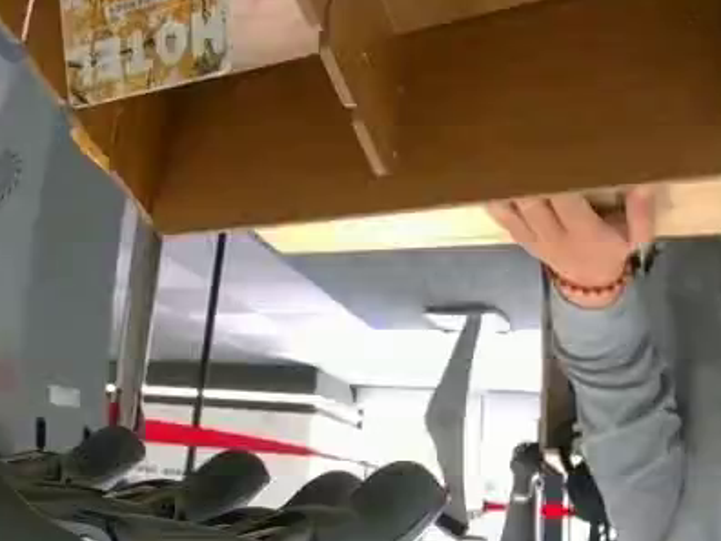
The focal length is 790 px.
Which is the more faraway one, the yellow card located at (141, 19) or the spot at pixel (417, 59)?
The spot at pixel (417, 59).
Which is the more faraway one, the spot at pixel (111, 70) or the spot at pixel (157, 130)?
The spot at pixel (157, 130).
Which is the more faraway one, the spot at pixel (536, 490) or the spot at pixel (510, 141)?
The spot at pixel (536, 490).
Which is the more faraway one, the spot at pixel (632, 219) or the spot at pixel (170, 26)?
The spot at pixel (632, 219).
Let me check the distance from the yellow card located at (141, 19) to the spot at pixel (157, 130).
Approx. 11.5 centimetres.
What's the spatial distance between the spot at pixel (632, 219) and the spot at pixel (417, 59)?
Approx. 34.7 centimetres.
Report the point-to-point distance between the spot at pixel (536, 490) and the spot at pixel (510, 141).
Approx. 185.8 centimetres.
